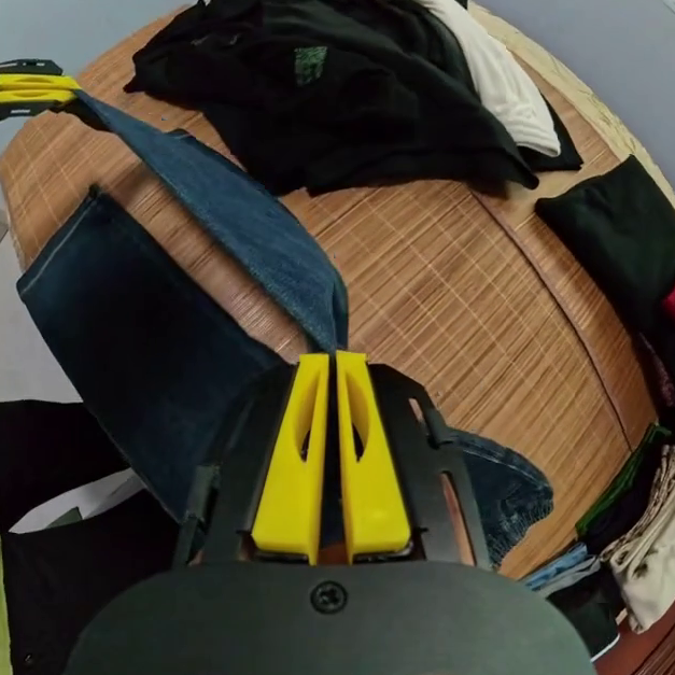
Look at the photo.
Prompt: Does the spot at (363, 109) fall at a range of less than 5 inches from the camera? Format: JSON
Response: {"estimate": false}

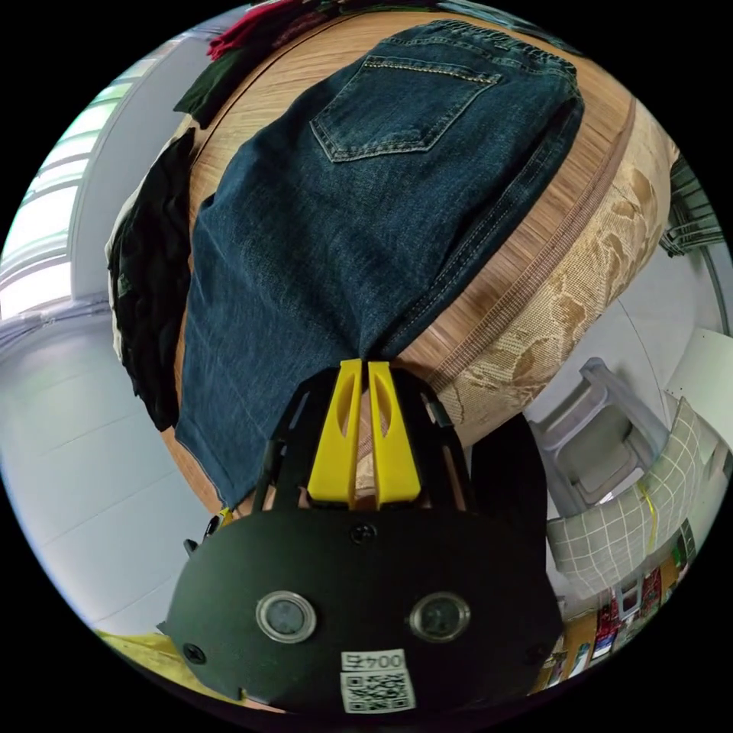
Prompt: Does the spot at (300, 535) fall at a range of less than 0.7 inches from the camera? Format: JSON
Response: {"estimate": false}

